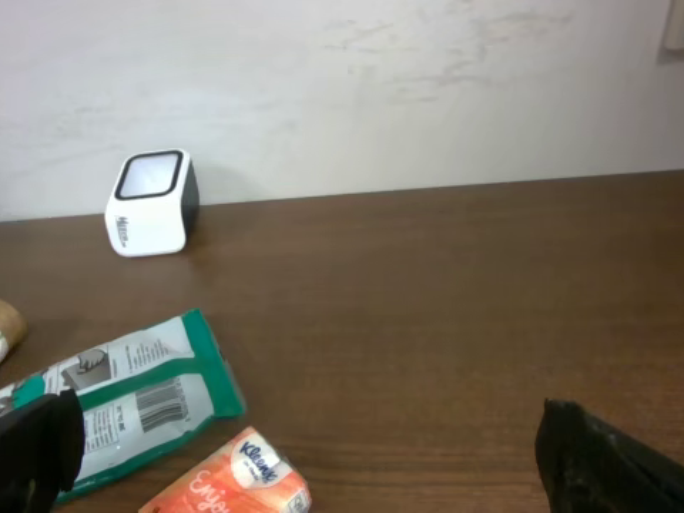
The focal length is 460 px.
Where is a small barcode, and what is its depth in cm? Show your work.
Position in the image: (161, 399)
Endpoints: (138, 412), (182, 397)
Apparent size = sqrt((182 - 138)^2 + (412 - 397)^2) = 46 px
Physical size ≈ 3.1 cm
Depth = focal length * physical size / apparent size = 460 * 3.1 / 46 = 31.0 cm
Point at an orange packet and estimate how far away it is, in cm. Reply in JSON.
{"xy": [242, 482], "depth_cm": 24.0}
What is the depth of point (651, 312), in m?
0.350
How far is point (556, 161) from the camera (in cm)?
56.9
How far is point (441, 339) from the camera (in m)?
0.355
